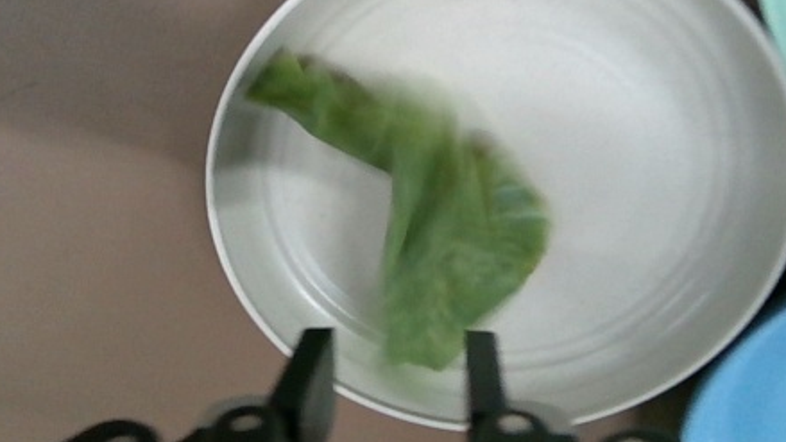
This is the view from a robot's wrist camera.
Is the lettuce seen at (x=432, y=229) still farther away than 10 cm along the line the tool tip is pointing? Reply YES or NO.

NO

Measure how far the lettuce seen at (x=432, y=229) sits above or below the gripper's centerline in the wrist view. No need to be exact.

up by 2 cm

